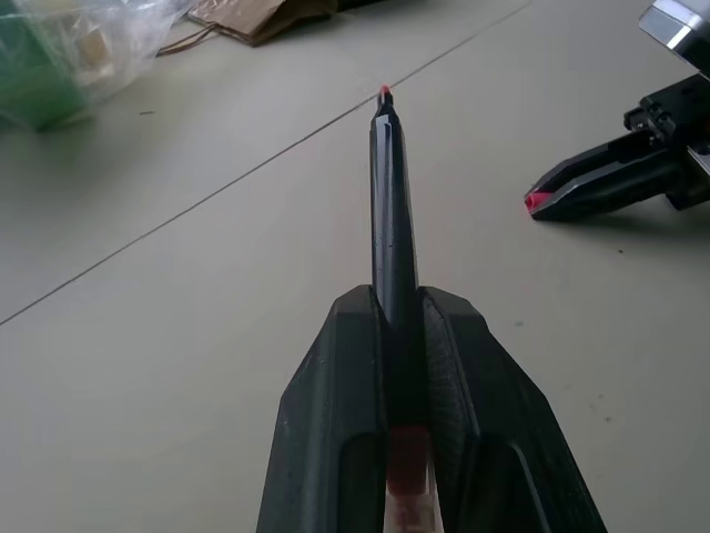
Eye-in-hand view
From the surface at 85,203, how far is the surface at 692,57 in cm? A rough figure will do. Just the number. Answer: 33
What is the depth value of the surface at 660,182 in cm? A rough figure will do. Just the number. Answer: 21
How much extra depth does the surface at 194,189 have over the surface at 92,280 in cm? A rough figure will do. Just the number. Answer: 5
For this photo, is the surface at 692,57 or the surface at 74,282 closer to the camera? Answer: surface at 692,57
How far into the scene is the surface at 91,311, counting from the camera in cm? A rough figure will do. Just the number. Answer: 21
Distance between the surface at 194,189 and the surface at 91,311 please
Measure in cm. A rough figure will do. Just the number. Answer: 10
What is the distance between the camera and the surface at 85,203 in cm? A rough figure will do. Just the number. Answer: 27
